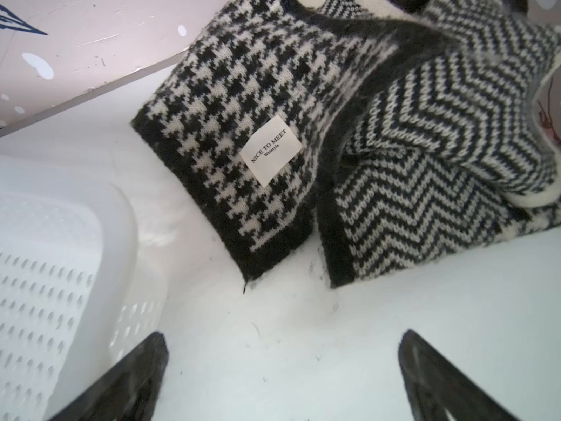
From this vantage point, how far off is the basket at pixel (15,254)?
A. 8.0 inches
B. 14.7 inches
A.
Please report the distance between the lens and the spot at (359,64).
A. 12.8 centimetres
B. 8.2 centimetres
A.
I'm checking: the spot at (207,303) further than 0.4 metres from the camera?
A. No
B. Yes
A.
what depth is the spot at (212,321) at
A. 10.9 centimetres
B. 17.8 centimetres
B.
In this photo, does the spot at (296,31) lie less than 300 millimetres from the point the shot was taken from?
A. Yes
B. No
A.
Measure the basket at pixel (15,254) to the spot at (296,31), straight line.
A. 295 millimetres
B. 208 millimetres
A.
